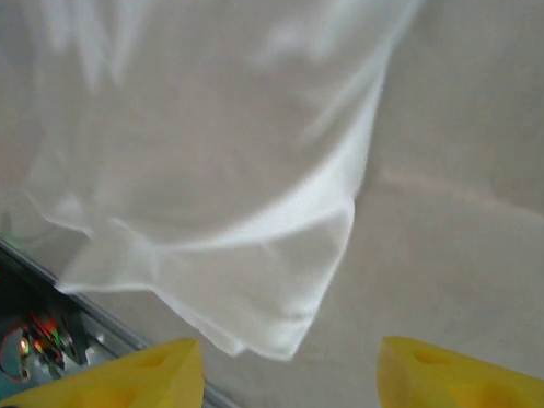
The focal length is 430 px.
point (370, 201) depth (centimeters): 13.7
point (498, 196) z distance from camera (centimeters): 11.2
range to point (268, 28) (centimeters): 13.4
